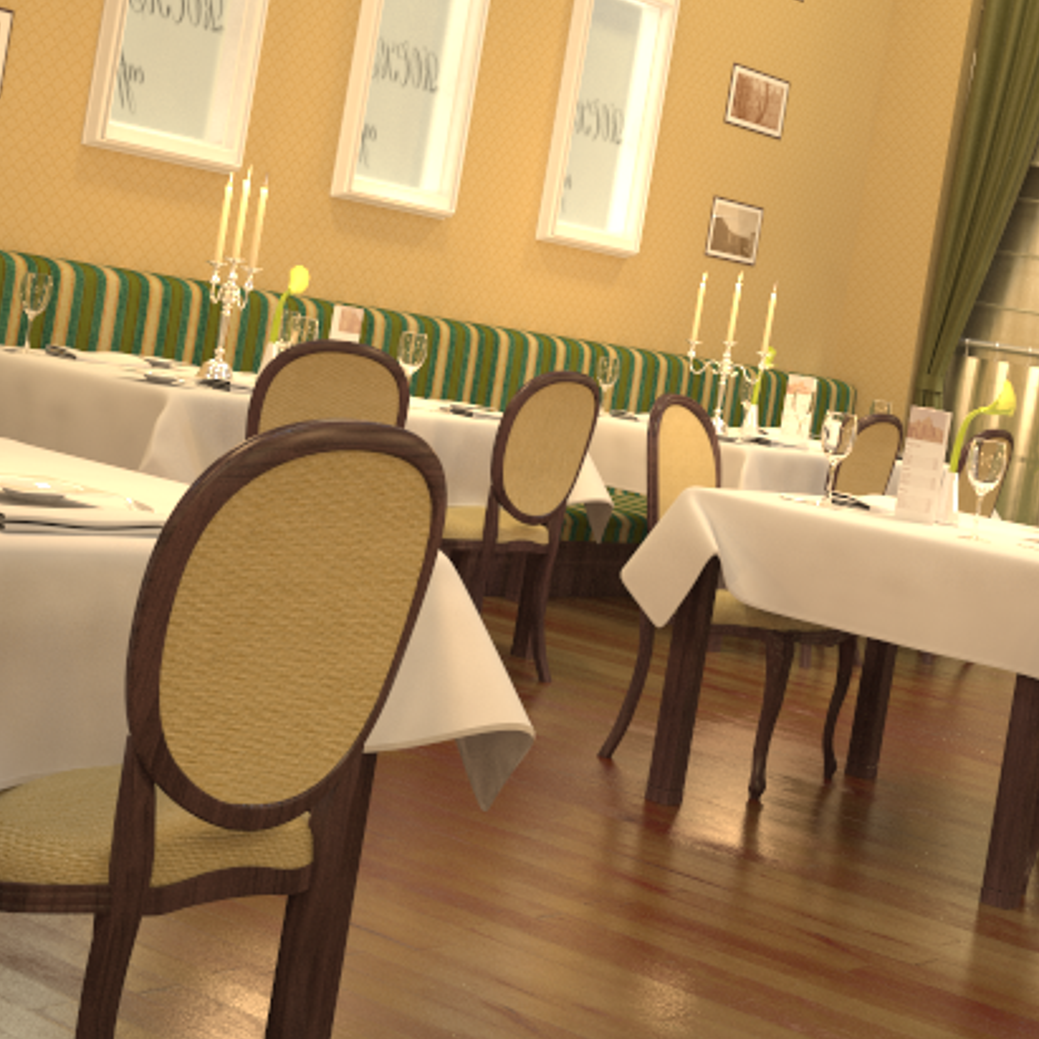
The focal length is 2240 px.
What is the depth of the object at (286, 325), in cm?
681.1
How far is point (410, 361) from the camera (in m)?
6.803
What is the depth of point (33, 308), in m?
6.375
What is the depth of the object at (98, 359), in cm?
657.1
